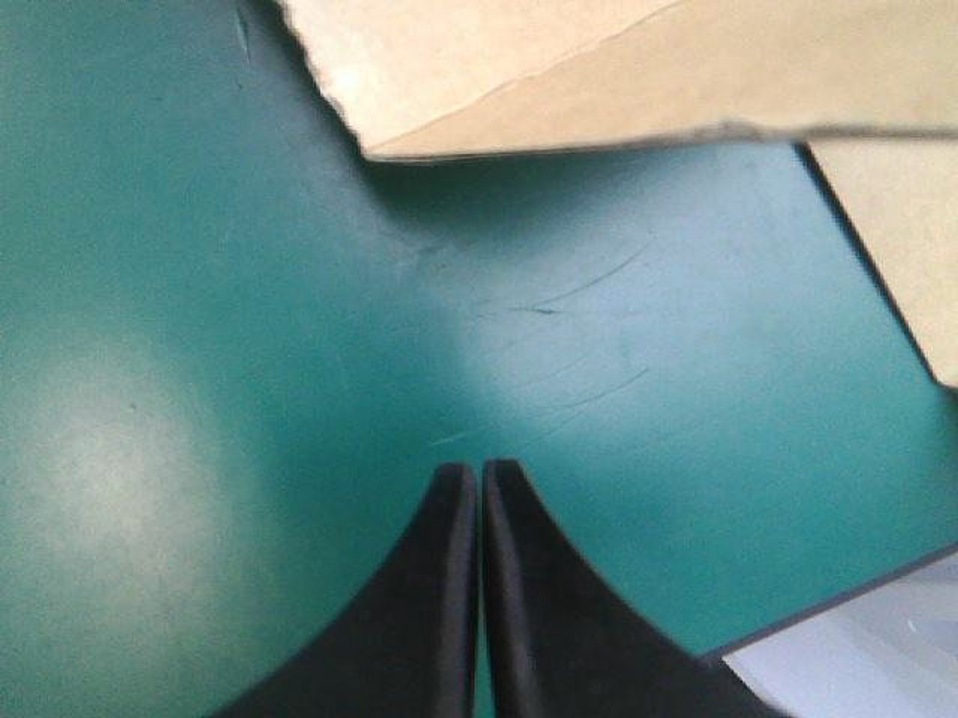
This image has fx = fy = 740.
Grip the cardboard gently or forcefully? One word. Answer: Gently
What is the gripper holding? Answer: nothing
Which way to the spot at (x=180, y=299) from the tool tip, left or right? Reply in plain English. Answer: Relative to the gripper, the spot at (x=180, y=299) is on the left.
how much up/down does the arm need to go, in the gripper frame, to face the spot at (x=180, y=299) straight on
Reply in plain English. Answer: On the wrist cam picture, the spot at (x=180, y=299) is away from where the fingers aim, vertically, by 0.8 inches up.
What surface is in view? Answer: a scratched, teal-green surface
What's the remaining forward stroke to the spot at (x=180, y=299)? Reply in plain English. Answer: For the fingertips to be even with the spot at (x=180, y=299), the arm must advance 2.0 inches.
